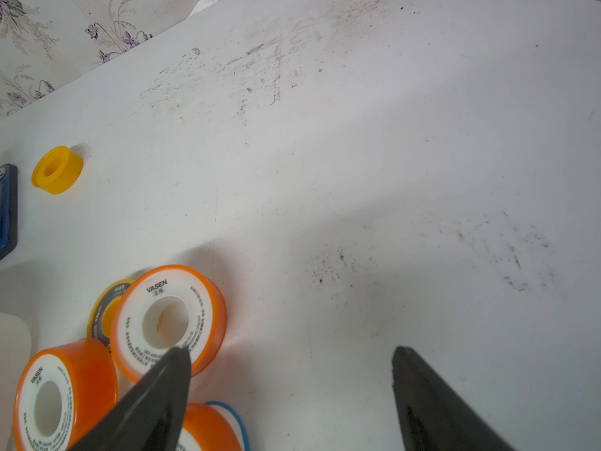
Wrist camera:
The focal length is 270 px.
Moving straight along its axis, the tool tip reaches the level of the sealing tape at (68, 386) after 45 mm.
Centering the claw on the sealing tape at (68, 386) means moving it 141 mm left and 87 mm down.
